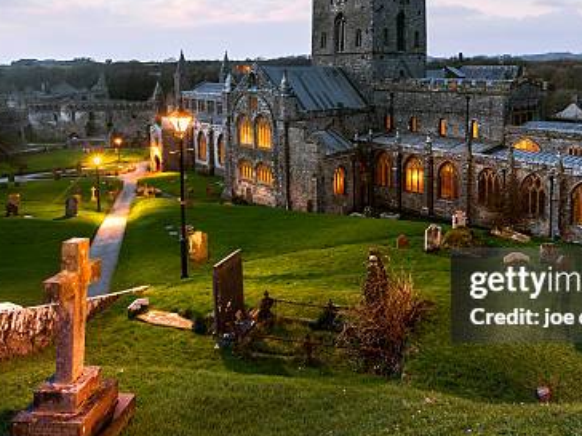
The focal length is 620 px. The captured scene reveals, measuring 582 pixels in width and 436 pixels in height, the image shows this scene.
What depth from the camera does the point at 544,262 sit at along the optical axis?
1866 cm

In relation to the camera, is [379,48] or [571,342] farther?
[379,48]

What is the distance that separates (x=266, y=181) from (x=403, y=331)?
2999cm

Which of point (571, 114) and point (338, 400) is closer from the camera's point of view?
point (338, 400)

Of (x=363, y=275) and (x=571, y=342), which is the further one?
(x=363, y=275)

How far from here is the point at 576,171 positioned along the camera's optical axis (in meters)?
31.1

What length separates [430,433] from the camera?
31.3 ft

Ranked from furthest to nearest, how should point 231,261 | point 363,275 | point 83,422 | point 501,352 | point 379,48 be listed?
point 379,48, point 363,275, point 231,261, point 501,352, point 83,422

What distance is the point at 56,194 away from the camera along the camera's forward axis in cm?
4805

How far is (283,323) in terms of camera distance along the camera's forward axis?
16084 millimetres

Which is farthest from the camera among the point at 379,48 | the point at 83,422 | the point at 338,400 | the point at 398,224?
the point at 379,48

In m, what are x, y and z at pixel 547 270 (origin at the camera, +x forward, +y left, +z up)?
(17.97, -7.76, -1.61)

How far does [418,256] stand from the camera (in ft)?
74.2

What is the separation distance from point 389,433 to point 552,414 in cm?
277

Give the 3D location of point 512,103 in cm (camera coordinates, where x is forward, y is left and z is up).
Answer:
(3834, -1437, 747)

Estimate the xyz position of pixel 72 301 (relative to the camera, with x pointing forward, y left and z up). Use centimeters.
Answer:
(1019, 337, -128)

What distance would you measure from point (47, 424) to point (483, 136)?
116 ft

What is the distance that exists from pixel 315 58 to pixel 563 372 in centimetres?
3904

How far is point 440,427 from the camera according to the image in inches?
383

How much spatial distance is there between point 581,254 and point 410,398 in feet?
48.6

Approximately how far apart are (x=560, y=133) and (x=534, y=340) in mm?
25686

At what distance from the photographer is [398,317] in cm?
1410

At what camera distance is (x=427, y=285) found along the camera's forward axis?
18.7 meters
